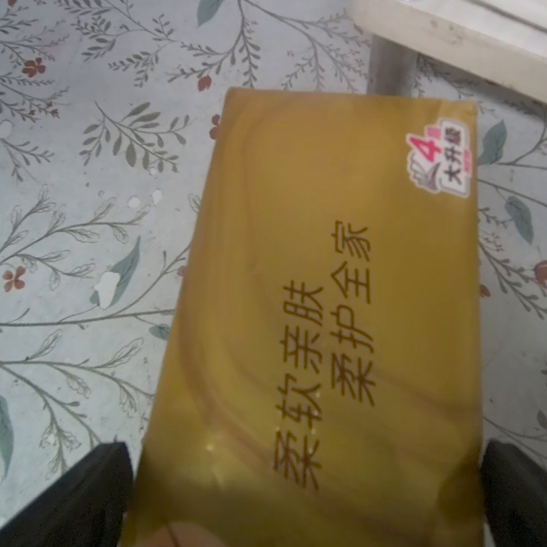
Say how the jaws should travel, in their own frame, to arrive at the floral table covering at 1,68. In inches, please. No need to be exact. It's 7 in to the left, 3 in up and 8 in forward in the gripper's frame.
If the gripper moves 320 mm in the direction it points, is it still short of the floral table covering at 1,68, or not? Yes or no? no
